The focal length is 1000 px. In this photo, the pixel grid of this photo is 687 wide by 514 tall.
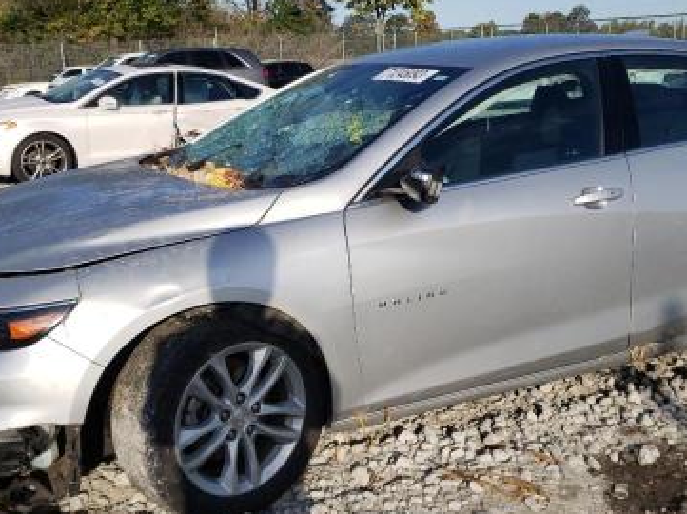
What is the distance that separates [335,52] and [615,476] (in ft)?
116

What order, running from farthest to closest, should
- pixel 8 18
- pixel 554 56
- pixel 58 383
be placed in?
pixel 8 18, pixel 554 56, pixel 58 383

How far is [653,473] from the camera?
13.1 feet

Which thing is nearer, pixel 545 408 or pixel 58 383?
pixel 58 383

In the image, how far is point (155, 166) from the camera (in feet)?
15.4

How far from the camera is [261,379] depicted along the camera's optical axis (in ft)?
11.9

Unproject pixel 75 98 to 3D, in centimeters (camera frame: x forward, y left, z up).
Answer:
(1322, 347, 205)

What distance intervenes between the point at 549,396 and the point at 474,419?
1.54 ft

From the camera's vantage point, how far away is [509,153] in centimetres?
412

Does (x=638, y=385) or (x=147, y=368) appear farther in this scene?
(x=638, y=385)

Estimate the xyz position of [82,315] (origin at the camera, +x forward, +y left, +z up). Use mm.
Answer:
(3344, 861, -193)

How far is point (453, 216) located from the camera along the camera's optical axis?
12.7 feet

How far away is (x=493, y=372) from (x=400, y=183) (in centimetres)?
89

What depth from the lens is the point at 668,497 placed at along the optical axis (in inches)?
149

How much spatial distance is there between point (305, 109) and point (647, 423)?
210 cm

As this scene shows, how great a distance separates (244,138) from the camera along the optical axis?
4.64 m

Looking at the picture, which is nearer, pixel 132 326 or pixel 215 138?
pixel 132 326

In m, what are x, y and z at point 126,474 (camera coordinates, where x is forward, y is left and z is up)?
(3.66, 0.79, -0.80)

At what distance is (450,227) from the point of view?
3.86 metres

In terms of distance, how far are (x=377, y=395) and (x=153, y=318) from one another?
942 millimetres

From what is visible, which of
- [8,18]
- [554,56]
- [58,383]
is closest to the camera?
[58,383]

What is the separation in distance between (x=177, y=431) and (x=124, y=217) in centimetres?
81

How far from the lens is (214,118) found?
44.3ft
